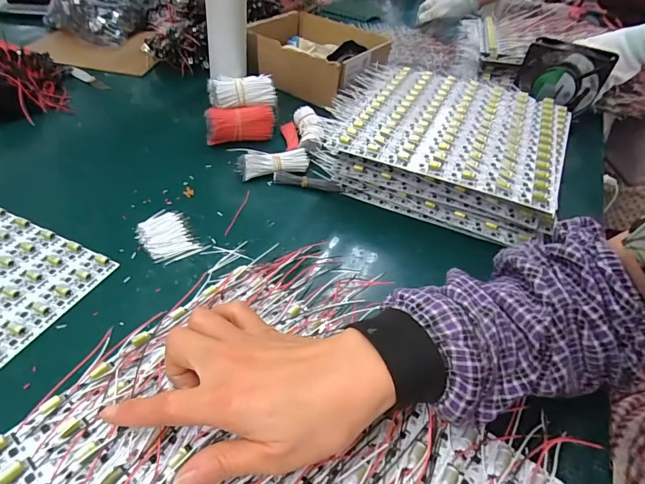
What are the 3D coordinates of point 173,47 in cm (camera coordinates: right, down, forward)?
(-26.3, -34.3, 67.7)

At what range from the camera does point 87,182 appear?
46.7 centimetres

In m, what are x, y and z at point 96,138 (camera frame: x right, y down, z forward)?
(-0.312, -0.142, 0.520)

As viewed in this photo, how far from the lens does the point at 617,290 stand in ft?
0.91

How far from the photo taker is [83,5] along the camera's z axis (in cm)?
71.6

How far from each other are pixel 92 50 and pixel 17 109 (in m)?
0.30

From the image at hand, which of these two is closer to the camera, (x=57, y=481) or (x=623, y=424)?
(x=57, y=481)

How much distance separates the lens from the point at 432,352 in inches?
9.56

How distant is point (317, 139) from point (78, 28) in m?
0.59

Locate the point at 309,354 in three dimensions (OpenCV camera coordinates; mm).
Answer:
(-9, 68, 240)

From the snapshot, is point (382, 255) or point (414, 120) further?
point (414, 120)

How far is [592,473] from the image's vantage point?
0.29 meters

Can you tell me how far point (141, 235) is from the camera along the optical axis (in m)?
0.39

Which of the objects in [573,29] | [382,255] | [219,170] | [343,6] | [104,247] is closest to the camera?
[104,247]

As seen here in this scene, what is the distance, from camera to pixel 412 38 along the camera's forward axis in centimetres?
98.2

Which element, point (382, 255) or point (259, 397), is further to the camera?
point (382, 255)

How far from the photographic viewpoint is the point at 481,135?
495mm

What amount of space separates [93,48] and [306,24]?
422mm

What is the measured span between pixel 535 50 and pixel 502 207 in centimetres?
37.0

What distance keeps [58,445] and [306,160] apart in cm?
39.5

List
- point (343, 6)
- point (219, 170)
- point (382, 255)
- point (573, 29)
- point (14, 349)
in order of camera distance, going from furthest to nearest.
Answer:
point (343, 6) > point (573, 29) > point (219, 170) > point (382, 255) > point (14, 349)

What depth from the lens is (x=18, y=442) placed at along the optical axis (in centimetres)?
23.4

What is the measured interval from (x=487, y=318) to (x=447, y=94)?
428mm
